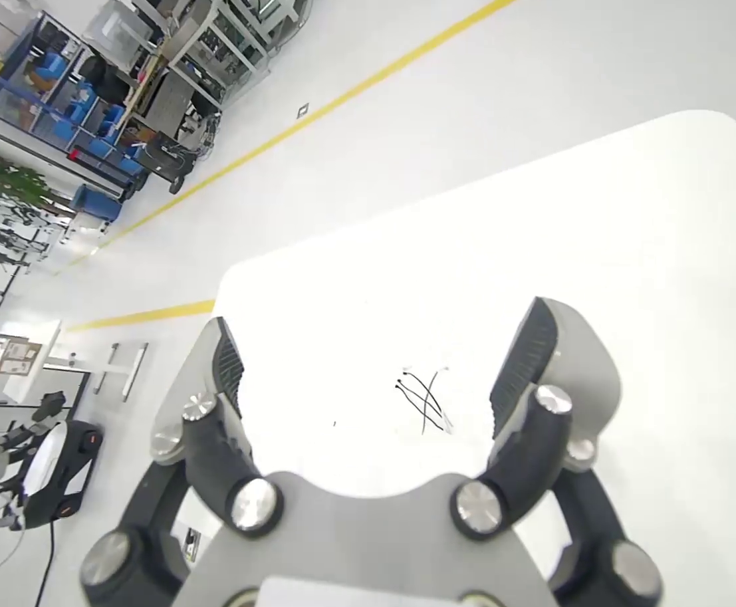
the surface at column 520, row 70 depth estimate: 1.32 m.
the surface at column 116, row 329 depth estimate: 3.14 m.
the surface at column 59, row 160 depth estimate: 3.82 m.
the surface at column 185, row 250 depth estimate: 2.86 m.
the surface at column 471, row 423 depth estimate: 0.37 m.
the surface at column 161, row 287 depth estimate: 2.88 m.
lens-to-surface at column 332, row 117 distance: 2.14 m.
